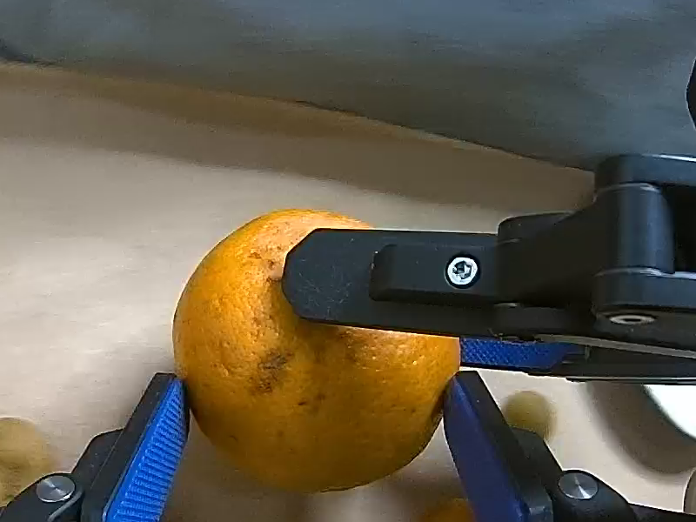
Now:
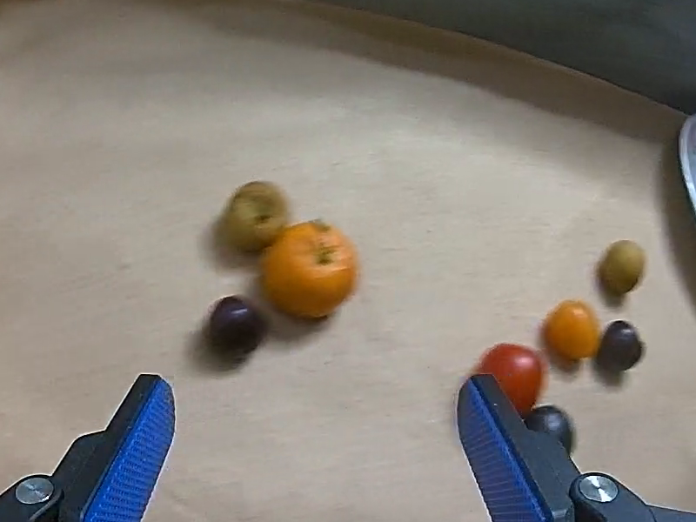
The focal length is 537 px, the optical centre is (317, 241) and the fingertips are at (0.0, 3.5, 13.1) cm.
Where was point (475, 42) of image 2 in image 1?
[323, 115]
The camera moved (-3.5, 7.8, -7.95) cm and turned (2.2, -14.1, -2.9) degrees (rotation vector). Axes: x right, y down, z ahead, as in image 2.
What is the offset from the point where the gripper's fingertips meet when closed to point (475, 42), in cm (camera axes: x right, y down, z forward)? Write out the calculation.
Match in image 1: (323, 115)
Lens distortion: too large to triangulate
Estimated depth ~ 30.1 cm
Right of the camera ~ 9.6 cm
Down from the camera ~ -12.1 cm
Offset = (right, down, depth) - fingertips = (9.6, -12.1, 30.1) - (0.0, 3.5, 13.1) = (9.6, -15.6, 17.0) cm
Would the fingertips close on that exact spot? no
